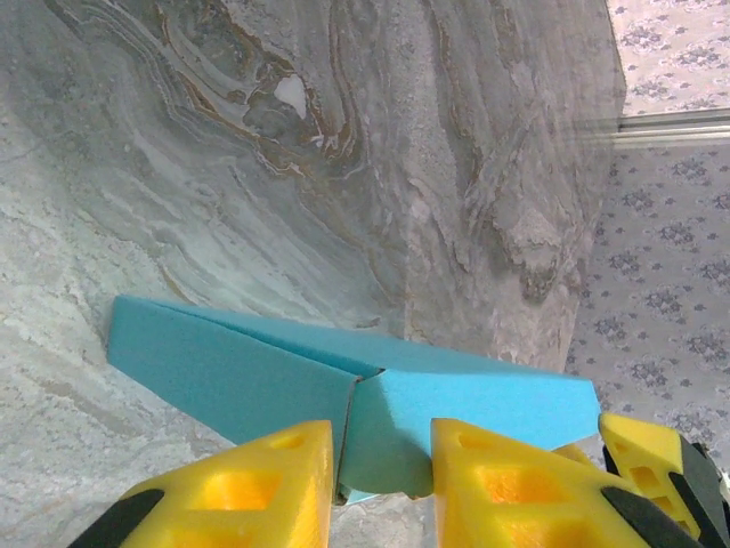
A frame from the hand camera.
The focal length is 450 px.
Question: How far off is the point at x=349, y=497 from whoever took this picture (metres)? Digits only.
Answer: 0.095

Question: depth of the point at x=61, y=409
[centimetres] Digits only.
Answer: 16.7

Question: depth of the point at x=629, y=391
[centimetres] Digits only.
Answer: 68.1

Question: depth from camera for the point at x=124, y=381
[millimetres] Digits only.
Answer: 184

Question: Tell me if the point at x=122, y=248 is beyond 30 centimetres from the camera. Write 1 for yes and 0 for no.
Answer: 0

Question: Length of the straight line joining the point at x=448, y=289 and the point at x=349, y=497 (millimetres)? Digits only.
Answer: 289

